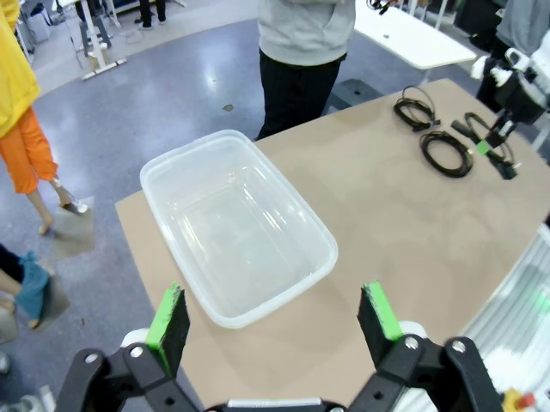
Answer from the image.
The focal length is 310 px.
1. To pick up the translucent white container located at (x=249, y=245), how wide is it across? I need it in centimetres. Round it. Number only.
21
